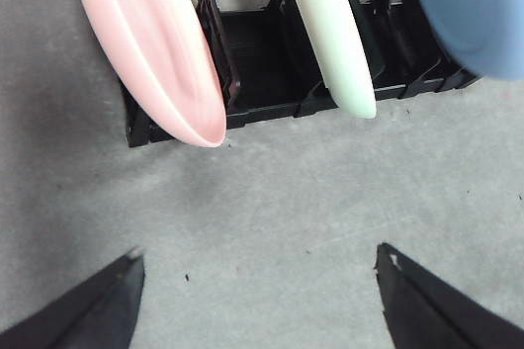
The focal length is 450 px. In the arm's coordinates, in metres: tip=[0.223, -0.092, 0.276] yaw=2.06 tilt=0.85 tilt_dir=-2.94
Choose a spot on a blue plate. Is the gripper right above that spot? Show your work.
Blue plate: at (494, 13)
Where the gripper would land: (162, 329)
Offset right in the image ~ 0.213 m
Offset up in the image ~ 0.220 m
Image right, in the arm's axes = (cos(yaw), sin(yaw)) = (cos(2.06), sin(2.06)) = (-0.470, 0.883)
Image up, in the arm's axes = (-sin(yaw), cos(yaw)) = (-0.883, -0.470)
Move = offset right * image right + offset up * image up = 0.213 * (-0.470, 0.883) + 0.220 * (-0.883, -0.470) = (-0.294, 0.085) m
Goal = tip + move = (0.223, -0.092) + (-0.294, 0.085) = (-0.071, -0.007) m
Length of the move = sqrt((-0.294)**2 + 0.085**2) = 0.306 m
Lined up (within 0.02 m)? 0.306 >= 0.02, so no
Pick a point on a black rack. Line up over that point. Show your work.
Black rack: at (270, 77)
Where the gripper would land: (162, 329)
Offset right in the image ~ 0.080 m
Offset up in the image ~ 0.228 m
Image right, in the arm's axes = (cos(yaw), sin(yaw)) = (cos(2.06), sin(2.06)) = (-0.470, 0.883)
Image up, in the arm's axes = (-sin(yaw), cos(yaw)) = (-0.883, -0.470)
Move = offset right * image right + offset up * image up = 0.080 * (-0.470, 0.883) + 0.228 * (-0.883, -0.470) = (-0.239, -0.037) m
Goal = tip + move = (0.223, -0.092) + (-0.239, -0.037) = (-0.016, -0.129) m
Length of the move = sqrt((-0.239)**2 + (-0.037)**2) = 0.242 m
Lined up before the move (within 0.02 m)? 0.242 >= 0.02, so no
